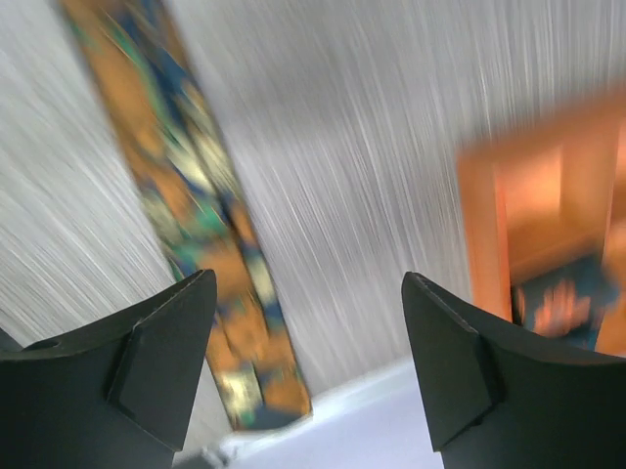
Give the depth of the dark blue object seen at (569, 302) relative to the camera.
28.6 centimeters

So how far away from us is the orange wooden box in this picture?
31.1 centimeters

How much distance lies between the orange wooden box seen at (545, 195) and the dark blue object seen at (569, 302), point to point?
8.7 centimeters

